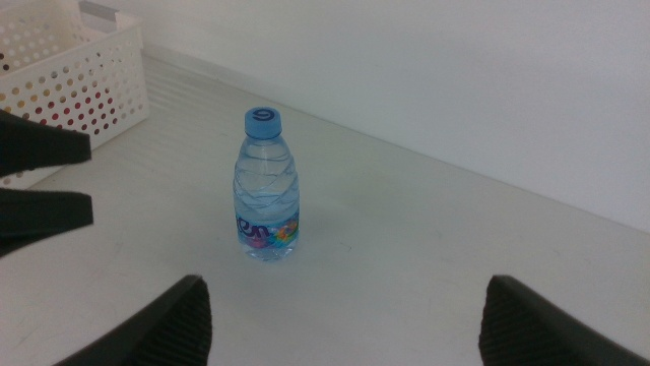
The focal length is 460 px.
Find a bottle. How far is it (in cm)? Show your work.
Pixel: (267, 188)
Edges: (233, 184), (299, 184)
Size in pixels = 299 − 233 = 66 px
Physical size ≈ 6.2 cm
Depth = focal length × physical size ÷ size in pixels = 460 × 6.2 ÷ 66 = 43.2 cm
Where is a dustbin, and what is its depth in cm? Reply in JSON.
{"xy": [72, 61], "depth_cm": 54.2}
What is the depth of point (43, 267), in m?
0.48
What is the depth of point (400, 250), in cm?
50.7
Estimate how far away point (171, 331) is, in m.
0.09
